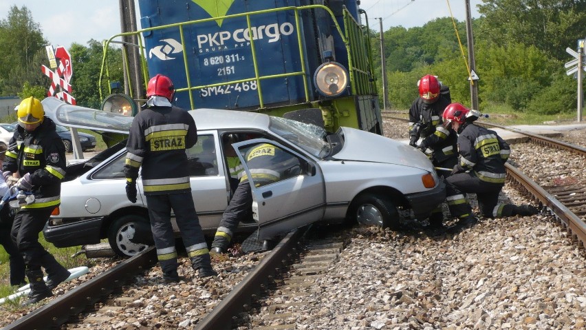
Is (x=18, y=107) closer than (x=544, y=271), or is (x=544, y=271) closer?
(x=544, y=271)

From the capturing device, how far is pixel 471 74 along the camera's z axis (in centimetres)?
3228

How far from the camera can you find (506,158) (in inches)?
339

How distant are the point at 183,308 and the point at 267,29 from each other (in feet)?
18.6

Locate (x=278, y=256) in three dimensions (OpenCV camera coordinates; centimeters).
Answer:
(-14, 85, 684)

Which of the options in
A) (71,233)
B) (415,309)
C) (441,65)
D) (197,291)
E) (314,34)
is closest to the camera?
(415,309)

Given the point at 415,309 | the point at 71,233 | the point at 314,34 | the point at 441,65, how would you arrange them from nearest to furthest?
1. the point at 415,309
2. the point at 71,233
3. the point at 314,34
4. the point at 441,65

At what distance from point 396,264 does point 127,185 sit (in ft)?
8.39

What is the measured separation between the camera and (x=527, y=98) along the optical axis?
47156mm

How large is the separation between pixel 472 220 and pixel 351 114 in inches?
102

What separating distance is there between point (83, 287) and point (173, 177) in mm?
1319

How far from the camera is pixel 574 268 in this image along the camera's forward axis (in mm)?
5551

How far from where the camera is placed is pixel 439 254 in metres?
7.12

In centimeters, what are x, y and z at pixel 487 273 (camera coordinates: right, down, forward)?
(156, 87, 593)

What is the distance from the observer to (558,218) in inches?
300

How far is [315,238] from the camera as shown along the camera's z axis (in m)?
8.14

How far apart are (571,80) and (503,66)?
8792 mm

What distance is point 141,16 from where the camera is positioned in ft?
35.4

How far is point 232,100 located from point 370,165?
10.9ft

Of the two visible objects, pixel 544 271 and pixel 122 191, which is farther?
pixel 122 191

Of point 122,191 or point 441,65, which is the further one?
point 441,65

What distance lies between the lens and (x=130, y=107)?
9.83 m

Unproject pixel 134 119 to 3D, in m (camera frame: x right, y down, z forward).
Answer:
(-1.45, -0.42, 6.75)
